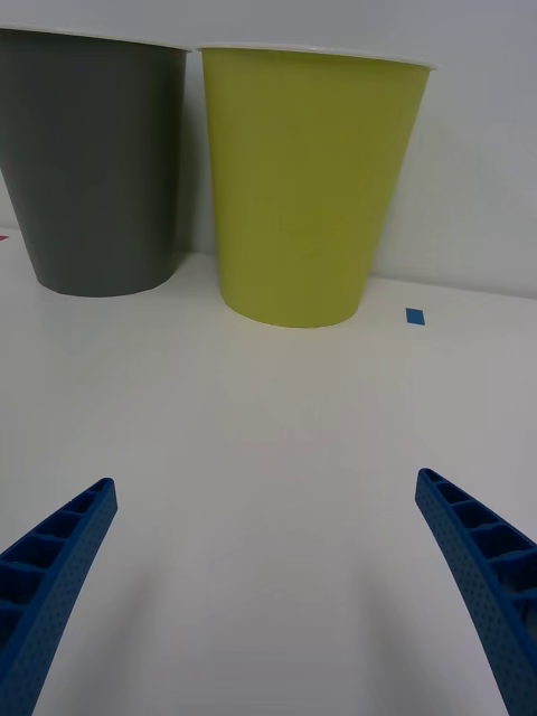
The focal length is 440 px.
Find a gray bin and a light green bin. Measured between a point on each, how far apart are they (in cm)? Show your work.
Gray bin: pixel (94, 168), depth ≈ 38.8 cm
Light green bin: pixel (303, 189), depth ≈ 35.8 cm
Gap in the image plane ≈ 18.6 cm
Depth gap = 38.8 − 35.8 = 3.0 cm
Straight-line distance = √(gap in the image plane² + depth gap²) = √(18.6² + 3.0²) = 18.8 cm
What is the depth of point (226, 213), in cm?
40.8
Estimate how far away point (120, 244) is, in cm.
43.9
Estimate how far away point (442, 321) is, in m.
0.48
